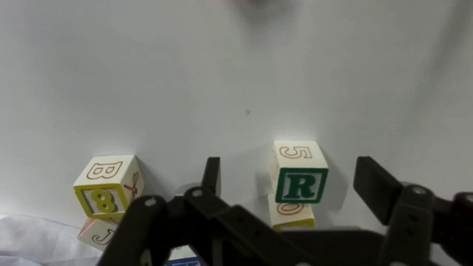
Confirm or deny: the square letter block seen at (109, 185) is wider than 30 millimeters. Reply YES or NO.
YES
